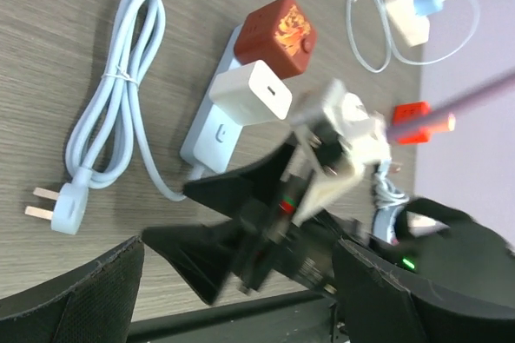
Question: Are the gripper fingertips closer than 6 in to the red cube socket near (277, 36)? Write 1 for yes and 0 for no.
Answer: 0

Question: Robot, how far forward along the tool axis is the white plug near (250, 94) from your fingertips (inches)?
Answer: 7.1

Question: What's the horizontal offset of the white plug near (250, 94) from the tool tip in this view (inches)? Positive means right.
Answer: +0.3

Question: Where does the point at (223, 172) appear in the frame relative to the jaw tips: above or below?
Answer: above

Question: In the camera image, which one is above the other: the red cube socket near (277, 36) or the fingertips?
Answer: the red cube socket near (277, 36)

